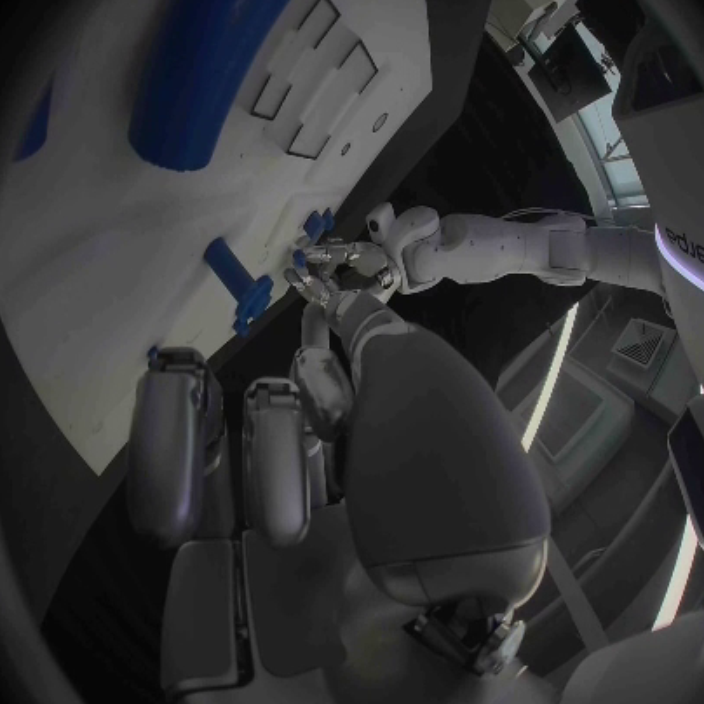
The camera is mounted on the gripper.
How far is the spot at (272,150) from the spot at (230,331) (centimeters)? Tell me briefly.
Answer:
The distance separating the spot at (272,150) and the spot at (230,331) is roughly 23.5 centimeters.
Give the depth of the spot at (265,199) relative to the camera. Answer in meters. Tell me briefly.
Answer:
The distance between the lens and the spot at (265,199) is 0.170 meters.
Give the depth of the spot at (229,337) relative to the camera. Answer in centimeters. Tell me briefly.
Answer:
From where the picture was taken, the spot at (229,337) is about 32.0 centimeters away.
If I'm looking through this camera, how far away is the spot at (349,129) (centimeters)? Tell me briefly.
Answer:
From the lens, the spot at (349,129) is about 17.6 centimeters away.
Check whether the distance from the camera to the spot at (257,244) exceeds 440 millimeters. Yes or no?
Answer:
no
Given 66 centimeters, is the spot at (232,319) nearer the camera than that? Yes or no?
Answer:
yes
